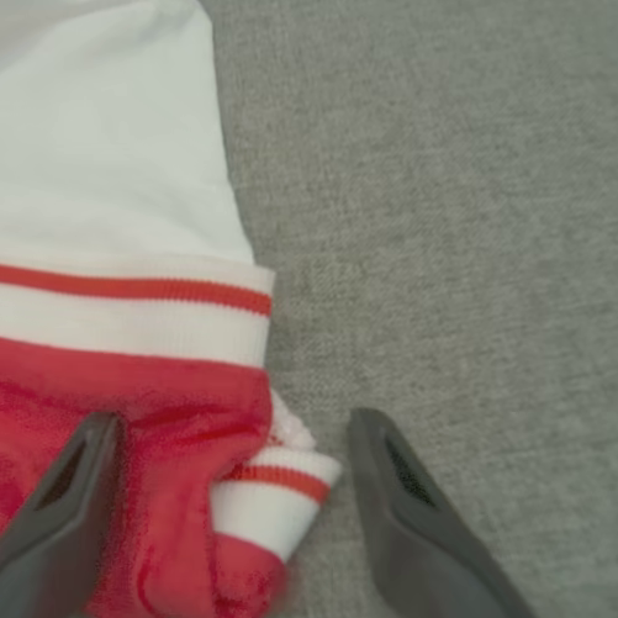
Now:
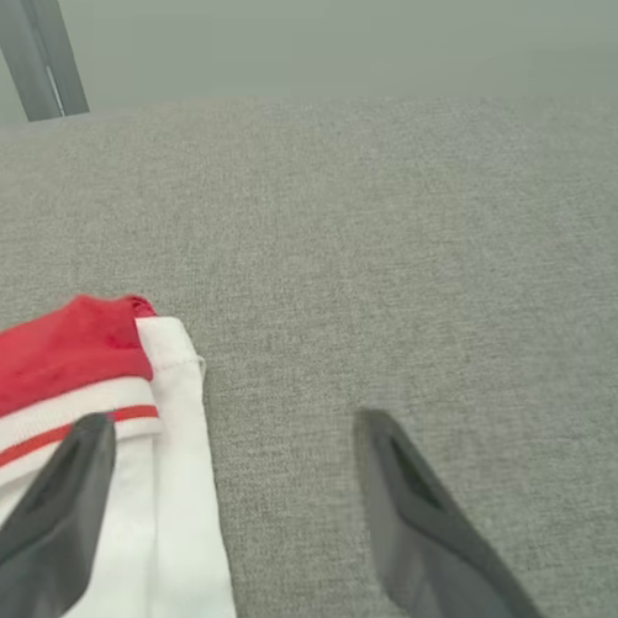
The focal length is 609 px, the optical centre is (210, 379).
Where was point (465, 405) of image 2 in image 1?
out of view
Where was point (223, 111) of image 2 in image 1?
out of view
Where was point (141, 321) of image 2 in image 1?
moved
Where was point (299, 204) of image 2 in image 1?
[338, 26]
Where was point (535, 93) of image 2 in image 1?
out of view
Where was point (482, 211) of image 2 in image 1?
out of view
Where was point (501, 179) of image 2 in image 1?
out of view
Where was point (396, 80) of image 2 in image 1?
out of view
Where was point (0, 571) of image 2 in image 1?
on the gripper
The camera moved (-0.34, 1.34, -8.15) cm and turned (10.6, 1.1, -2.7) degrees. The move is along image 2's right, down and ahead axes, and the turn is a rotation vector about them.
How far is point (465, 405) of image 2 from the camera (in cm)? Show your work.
In image 1: out of view, so can't triangulate
Depth by eye ≈ 17.1 cm
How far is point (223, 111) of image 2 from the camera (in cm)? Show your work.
In image 1: out of view, so can't triangulate
Depth by eye ≈ 32.9 cm
